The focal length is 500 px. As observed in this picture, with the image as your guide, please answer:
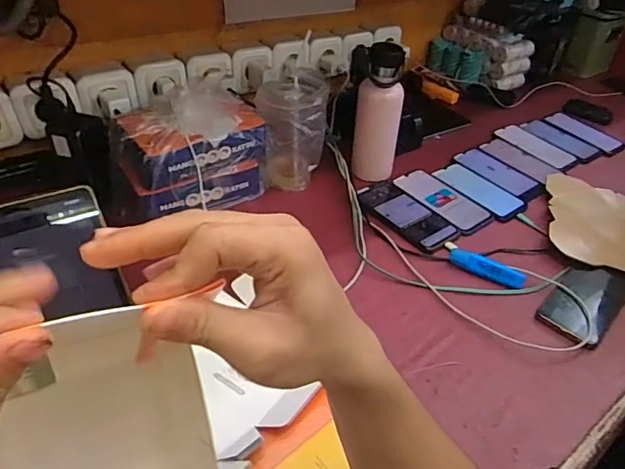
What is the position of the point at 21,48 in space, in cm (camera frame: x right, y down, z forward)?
(-40.1, -26.0, 73.4)

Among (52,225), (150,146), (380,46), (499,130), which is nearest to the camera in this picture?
(52,225)

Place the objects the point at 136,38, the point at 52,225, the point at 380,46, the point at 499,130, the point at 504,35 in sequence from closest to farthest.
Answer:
the point at 52,225
the point at 380,46
the point at 136,38
the point at 499,130
the point at 504,35

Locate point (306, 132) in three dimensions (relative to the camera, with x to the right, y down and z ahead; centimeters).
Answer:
(-0.6, -15.4, 75.0)

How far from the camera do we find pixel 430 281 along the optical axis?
0.656 metres

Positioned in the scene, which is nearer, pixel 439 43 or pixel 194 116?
pixel 194 116

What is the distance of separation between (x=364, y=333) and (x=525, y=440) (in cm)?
32.4

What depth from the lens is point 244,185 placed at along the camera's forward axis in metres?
0.774

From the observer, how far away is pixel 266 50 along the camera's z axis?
3.019 feet

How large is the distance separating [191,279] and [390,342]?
1.364 feet

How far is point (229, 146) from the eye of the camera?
2.362 ft

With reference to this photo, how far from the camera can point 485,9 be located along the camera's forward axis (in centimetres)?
115.3

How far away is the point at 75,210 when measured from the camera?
54.8 cm

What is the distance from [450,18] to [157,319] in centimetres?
121.7

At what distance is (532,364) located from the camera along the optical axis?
54.8 cm

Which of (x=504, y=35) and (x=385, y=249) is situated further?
(x=504, y=35)

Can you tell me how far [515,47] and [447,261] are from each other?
0.754 metres

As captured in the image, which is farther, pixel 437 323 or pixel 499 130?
pixel 499 130

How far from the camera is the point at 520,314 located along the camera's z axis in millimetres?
600

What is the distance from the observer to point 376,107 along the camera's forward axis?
78.2 centimetres

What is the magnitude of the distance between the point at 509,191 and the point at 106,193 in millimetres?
638

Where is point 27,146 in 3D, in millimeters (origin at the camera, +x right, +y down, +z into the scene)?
(-420, -132, 788)

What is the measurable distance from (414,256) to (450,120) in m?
0.541
